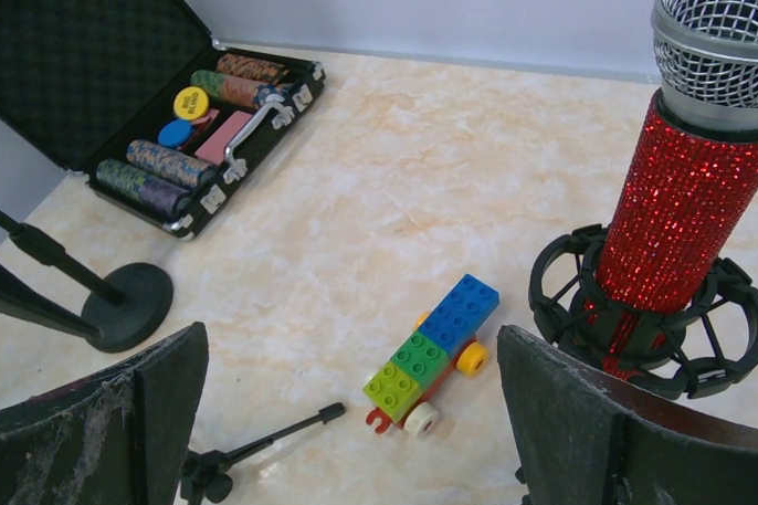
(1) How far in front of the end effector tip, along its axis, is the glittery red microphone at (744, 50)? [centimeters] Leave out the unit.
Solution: 3
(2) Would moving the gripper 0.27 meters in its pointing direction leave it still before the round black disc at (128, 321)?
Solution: No.
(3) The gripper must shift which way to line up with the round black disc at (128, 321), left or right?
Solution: left
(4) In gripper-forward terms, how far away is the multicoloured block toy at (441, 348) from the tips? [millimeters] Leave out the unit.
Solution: 108
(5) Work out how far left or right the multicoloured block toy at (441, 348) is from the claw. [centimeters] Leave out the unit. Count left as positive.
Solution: -6
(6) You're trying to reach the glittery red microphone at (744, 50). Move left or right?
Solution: right
